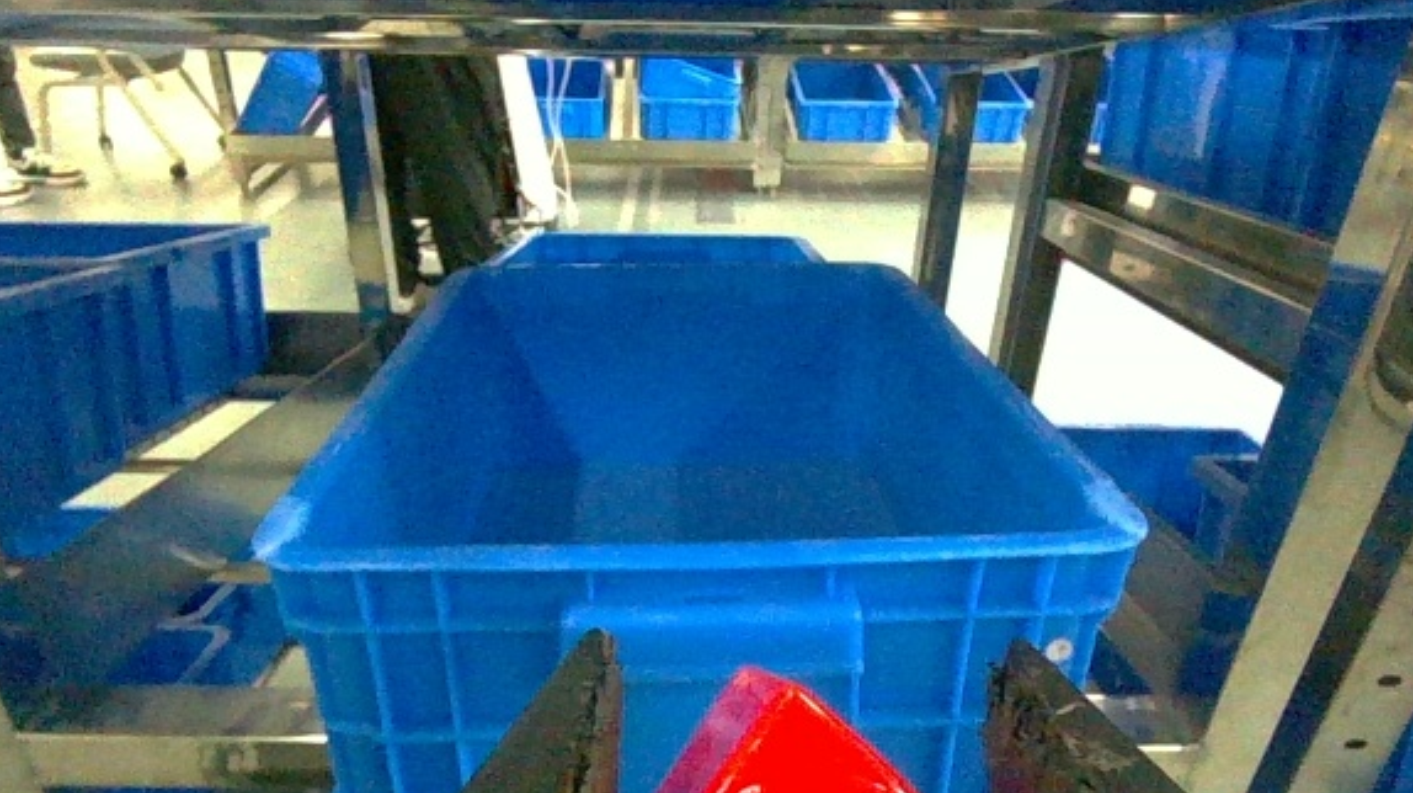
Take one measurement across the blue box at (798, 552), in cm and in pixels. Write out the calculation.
Physical size ≈ 31.2 cm
Opposite edges: (274, 588), (1144, 529)
Size in the image = √((1144 − 274)² + (588 − 529)²) = 872 px
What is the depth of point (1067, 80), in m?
0.995
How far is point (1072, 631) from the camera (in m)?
0.370
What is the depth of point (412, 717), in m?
0.363
